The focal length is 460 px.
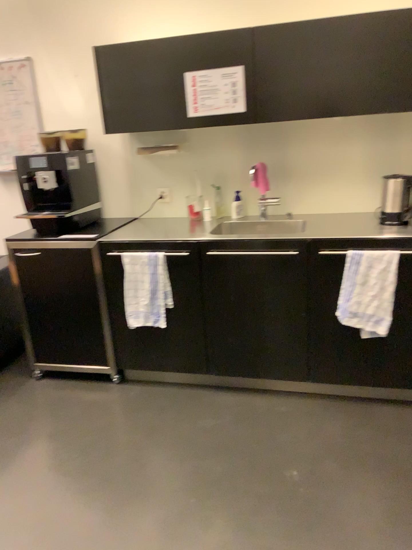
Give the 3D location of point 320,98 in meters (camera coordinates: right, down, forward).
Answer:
(0.56, -0.83, 2.23)

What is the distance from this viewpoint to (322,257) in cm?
220

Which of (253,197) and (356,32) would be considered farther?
(253,197)

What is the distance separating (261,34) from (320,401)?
1.89 metres

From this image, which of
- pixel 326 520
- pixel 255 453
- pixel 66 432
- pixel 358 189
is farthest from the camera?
pixel 358 189

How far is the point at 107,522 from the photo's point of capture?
1759 millimetres

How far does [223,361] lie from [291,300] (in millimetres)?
527

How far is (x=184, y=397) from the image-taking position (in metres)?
2.55

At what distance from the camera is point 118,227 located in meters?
3.06

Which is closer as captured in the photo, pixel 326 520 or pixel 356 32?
pixel 326 520

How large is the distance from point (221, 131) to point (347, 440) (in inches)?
72.1

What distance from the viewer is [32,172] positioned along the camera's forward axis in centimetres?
266

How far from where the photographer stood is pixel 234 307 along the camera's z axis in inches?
94.3

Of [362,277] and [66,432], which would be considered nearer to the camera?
[362,277]

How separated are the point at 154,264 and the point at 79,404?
3.00 ft

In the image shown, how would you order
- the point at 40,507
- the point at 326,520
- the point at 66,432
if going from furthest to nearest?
the point at 66,432, the point at 40,507, the point at 326,520

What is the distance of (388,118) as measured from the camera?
2512 mm

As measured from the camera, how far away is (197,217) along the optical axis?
2.86 meters

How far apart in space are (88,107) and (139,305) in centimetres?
134

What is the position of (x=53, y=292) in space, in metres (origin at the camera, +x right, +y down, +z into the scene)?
(-0.89, 0.14, 2.66)

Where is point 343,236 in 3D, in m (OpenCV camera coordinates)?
(0.81, -0.19, 2.67)

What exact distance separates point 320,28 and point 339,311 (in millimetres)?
1343

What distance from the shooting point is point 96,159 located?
9.67 ft
